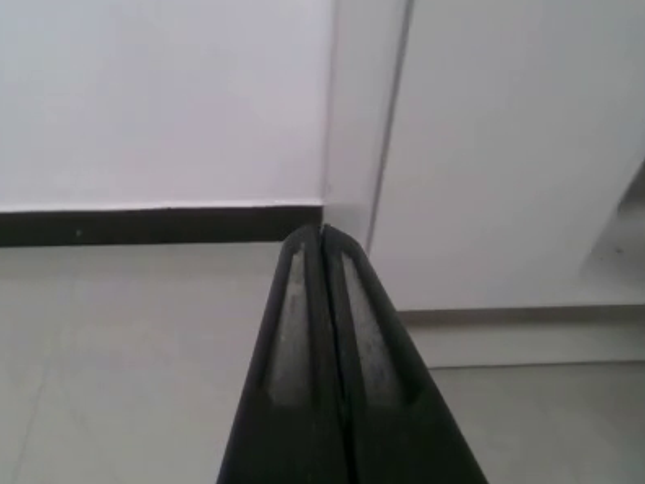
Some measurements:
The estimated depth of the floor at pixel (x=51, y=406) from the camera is 21.8 inches.
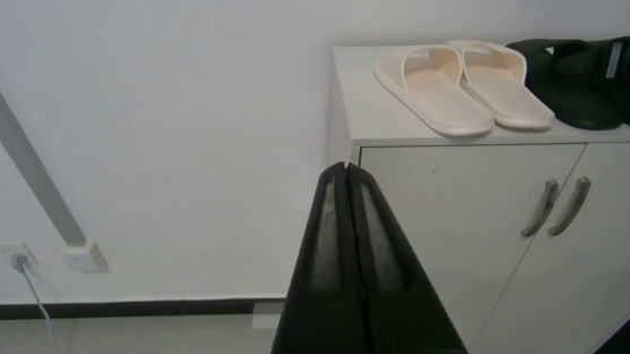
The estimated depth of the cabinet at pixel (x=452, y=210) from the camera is 14.9 inches.
